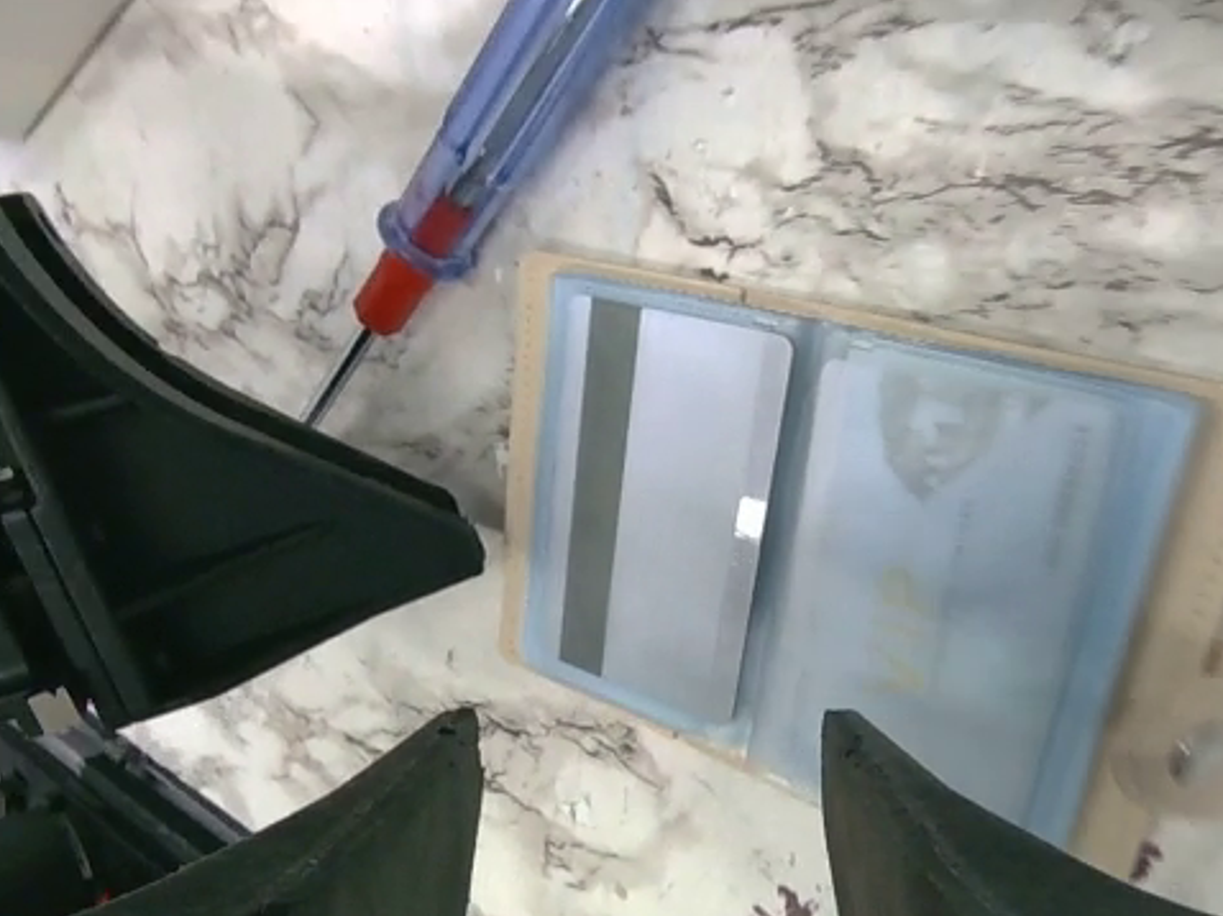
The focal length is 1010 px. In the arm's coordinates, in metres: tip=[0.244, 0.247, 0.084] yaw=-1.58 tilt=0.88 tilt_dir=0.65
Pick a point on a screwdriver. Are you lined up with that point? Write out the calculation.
Screwdriver: at (543, 57)
Spot straight below the gripper: (864, 638)
Error right in the picture ~ -0.064 m
Error up in the picture ~ 0.116 m
Picture right, in the arm's axes = (cos(yaw), sin(yaw)) = (cos(-1.58), sin(-1.58)) = (-0.009, -1.000)
Picture up, in the arm's axes = (-sin(yaw), cos(yaw)) = (1.000, -0.009)
Move = error right * picture right + error up * picture up = -0.064 * (-0.009, -1.000) + 0.116 * (1.000, -0.009) = (0.117, 0.063) m
Target = tip + move = (0.244, 0.247) + (0.117, 0.063) = (0.361, 0.310) m
Length of the move = sqrt(0.117**2 + 0.063**2) = 0.133 m
Lined up (within 0.02 m)? 0.133 >= 0.02, so no
